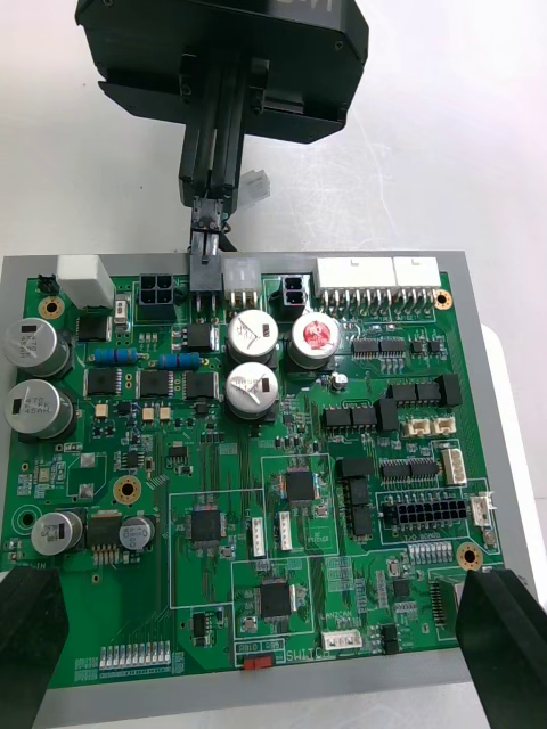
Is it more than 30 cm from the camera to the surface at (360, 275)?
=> No.
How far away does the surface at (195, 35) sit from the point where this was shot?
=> Roughly 17.1 cm.
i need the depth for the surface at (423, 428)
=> Roughly 16.2 cm.
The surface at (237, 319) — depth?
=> Roughly 15.6 cm.
